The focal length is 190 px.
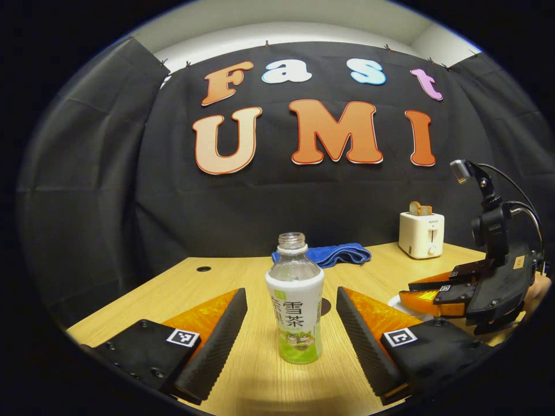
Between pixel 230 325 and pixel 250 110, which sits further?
pixel 250 110

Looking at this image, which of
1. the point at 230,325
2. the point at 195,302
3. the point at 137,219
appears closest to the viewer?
the point at 230,325

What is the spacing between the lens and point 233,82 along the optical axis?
66.8cm

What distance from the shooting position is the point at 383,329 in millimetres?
69

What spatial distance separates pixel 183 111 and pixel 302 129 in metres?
0.584

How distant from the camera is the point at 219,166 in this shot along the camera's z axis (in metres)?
0.673

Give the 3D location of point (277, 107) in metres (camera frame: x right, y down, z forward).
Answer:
(-0.008, -0.461, 0.647)

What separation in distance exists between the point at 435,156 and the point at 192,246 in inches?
44.21

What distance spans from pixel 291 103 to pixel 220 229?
638 millimetres

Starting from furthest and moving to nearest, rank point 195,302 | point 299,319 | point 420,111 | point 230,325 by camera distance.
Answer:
point 420,111 → point 195,302 → point 299,319 → point 230,325

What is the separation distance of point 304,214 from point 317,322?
522 millimetres

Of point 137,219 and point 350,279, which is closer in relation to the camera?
point 350,279

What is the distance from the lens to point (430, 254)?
0.426m

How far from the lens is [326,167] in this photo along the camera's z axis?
63.9 cm

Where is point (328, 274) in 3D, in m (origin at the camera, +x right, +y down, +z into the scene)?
(0.146, 0.218, 0.488)

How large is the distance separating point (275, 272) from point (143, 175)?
895 millimetres

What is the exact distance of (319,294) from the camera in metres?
0.158

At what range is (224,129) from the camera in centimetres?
67.8

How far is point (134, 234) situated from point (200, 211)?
39.2cm

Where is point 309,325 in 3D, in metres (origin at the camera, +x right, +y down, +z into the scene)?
(0.031, 0.141, 0.157)

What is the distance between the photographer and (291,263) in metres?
0.165

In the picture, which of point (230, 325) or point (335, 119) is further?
point (335, 119)

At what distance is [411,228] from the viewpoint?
0.495 metres
